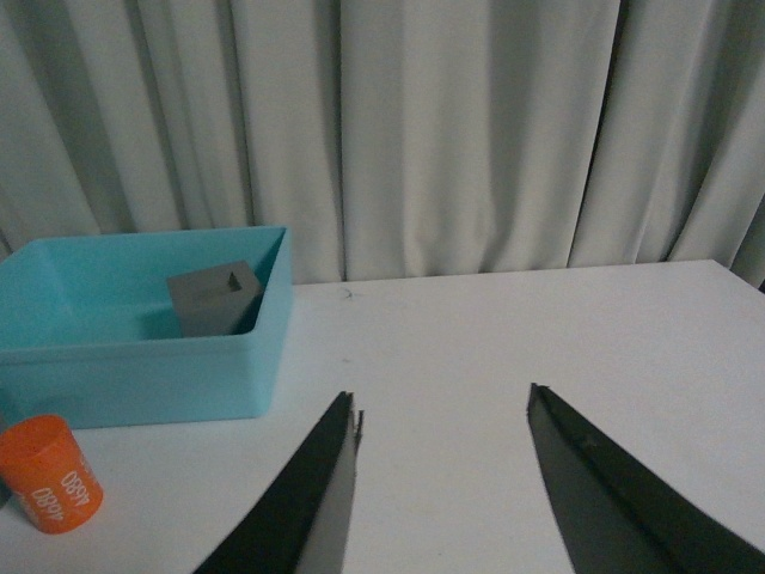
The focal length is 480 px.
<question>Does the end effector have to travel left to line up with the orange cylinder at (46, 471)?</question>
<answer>Yes.</answer>
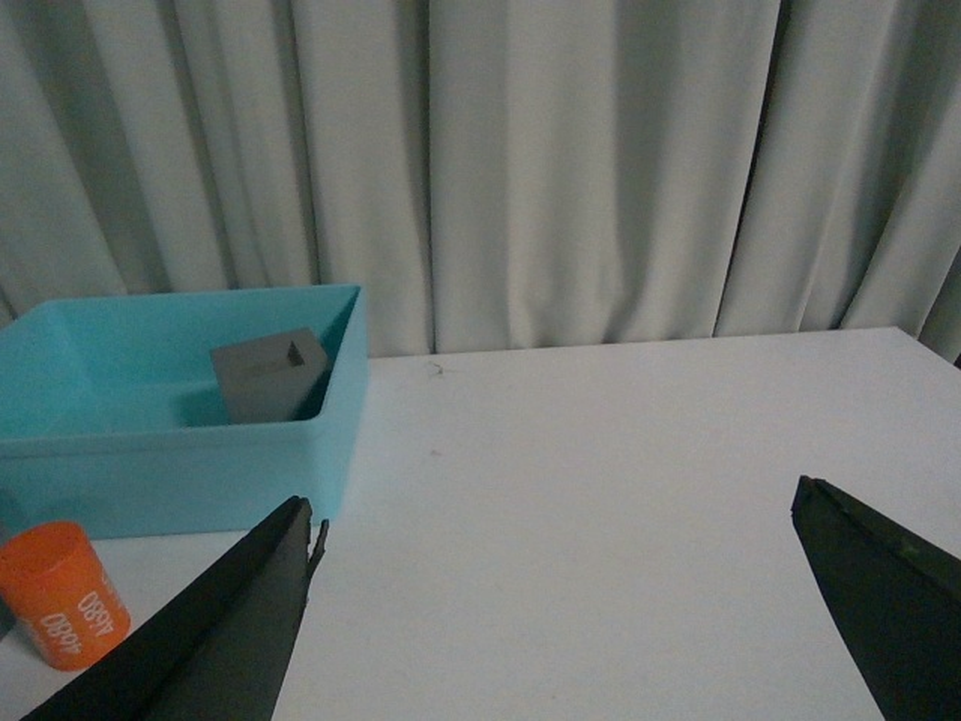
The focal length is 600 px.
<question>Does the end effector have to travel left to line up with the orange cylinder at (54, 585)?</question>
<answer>Yes.</answer>
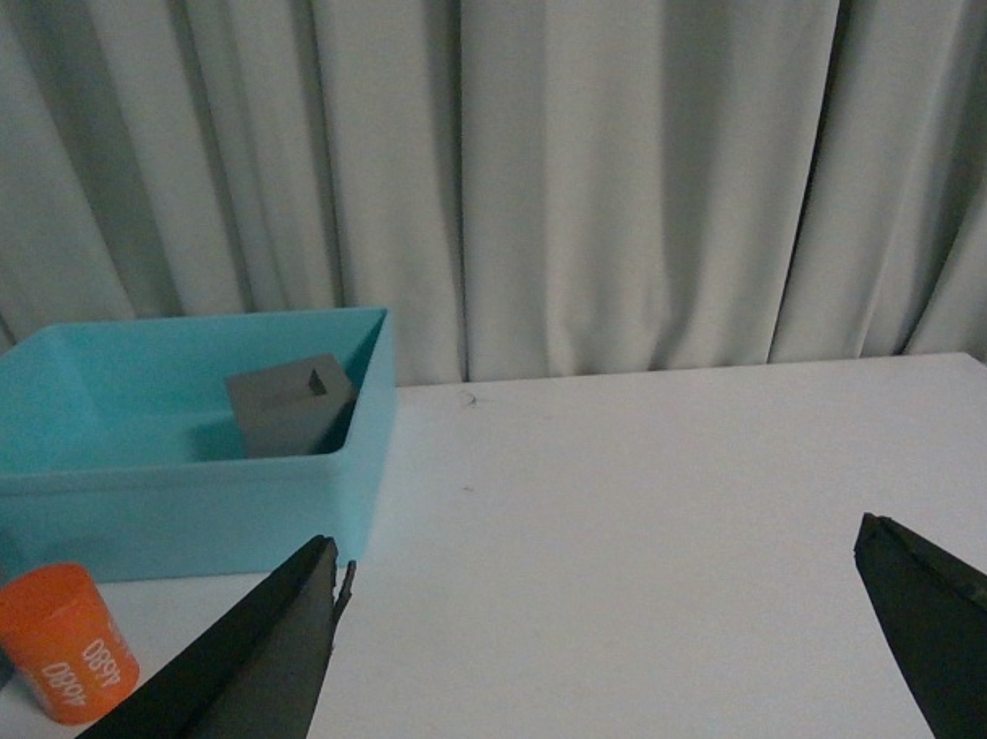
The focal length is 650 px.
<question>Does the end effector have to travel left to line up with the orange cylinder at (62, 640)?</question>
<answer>Yes.</answer>
